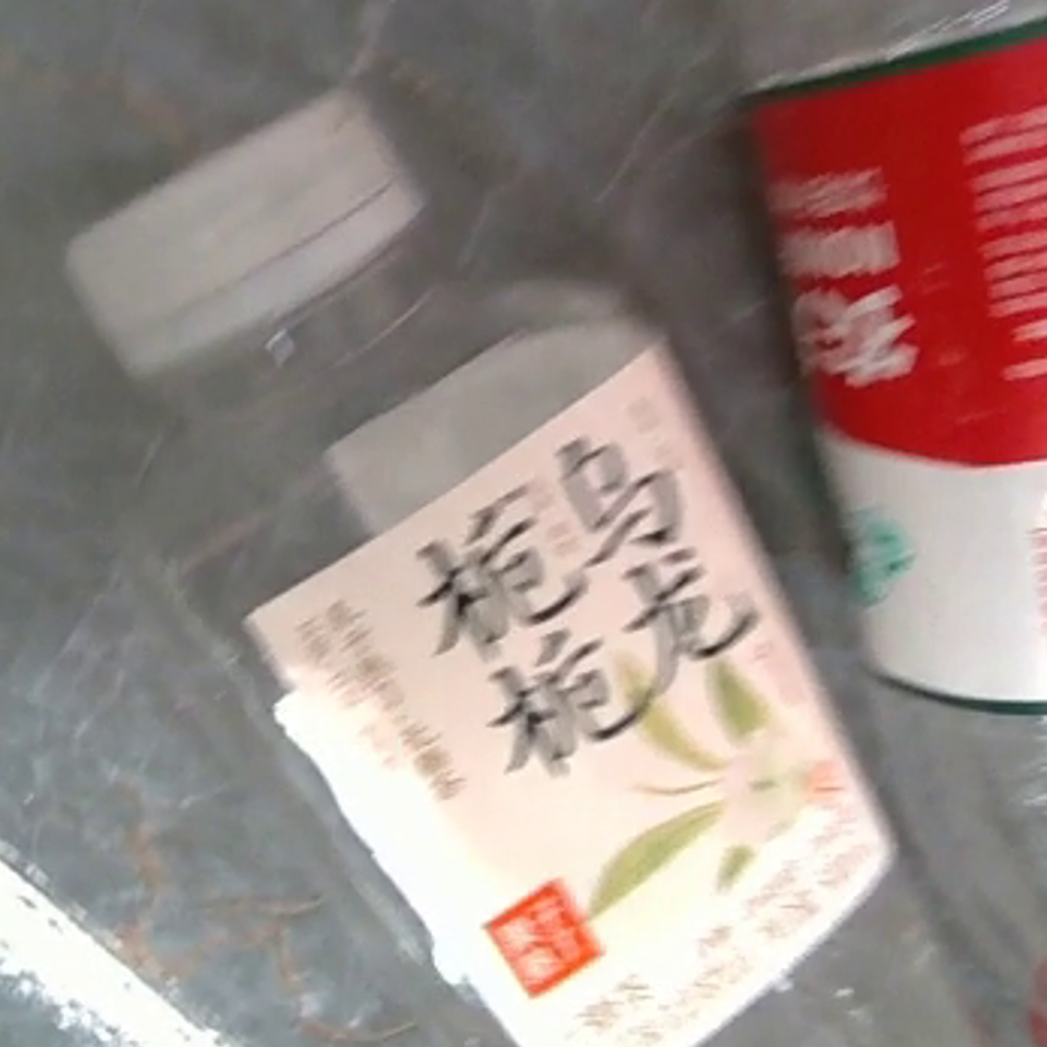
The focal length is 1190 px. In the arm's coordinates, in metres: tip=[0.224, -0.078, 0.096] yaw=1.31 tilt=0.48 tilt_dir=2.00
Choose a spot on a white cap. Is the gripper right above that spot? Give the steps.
White cap: at (282, 215)
Where the gripper would land: (361, 681)
Gap right in the image ≈ -0.005 m
Gap up in the image ≈ 0.050 m
Image right, in the arm's axes = (cos(yaw), sin(yaw)) = (cos(1.31), sin(1.31)) = (0.258, 0.966)
Image up, in the arm's axes = (-sin(yaw), cos(yaw)) = (-0.966, 0.258)
Move = gap right * image right + gap up * image up = -0.005 * (0.258, 0.966) + 0.050 * (-0.966, 0.258) = (-0.050, 0.008) m
Goal = tip + move = (0.224, -0.078) + (-0.050, 0.008) = (0.174, -0.070) m
Length of the move = sqrt((-0.050)^2 + 0.008^2) = 0.051 m
Lined up (within 0.02 m)? 0.051 >= 0.02, so no
